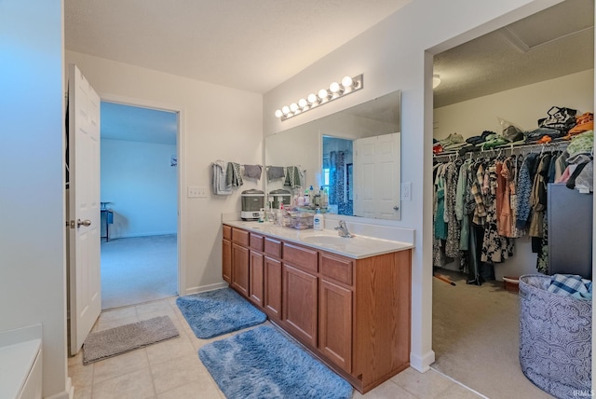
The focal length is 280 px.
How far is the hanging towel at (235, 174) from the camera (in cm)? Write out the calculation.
Edge pixels: (234, 162), (234, 187)
True span ≈ 29.2 cm
Apparent span = 187 - 162 = 25 px
Depth = focal length × true span / apparent span = 280 × 29.2 / 25 = 327.0 cm
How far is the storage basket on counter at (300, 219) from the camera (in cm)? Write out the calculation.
Edge pixels: (282, 216), (313, 216)
True span ≈ 29.8 cm
Apparent span = 313 - 282 = 31 px
Depth = focal length × true span / apparent span = 280 × 29.8 / 31 = 269.2 cm
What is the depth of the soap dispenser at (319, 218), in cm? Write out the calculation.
Edge pixels: (318, 207), (318, 230)
True span ≈ 20.8 cm
Apparent span = 230 - 207 = 23 px
Depth = focal length × true span / apparent span = 280 × 20.8 / 23 = 253.2 cm
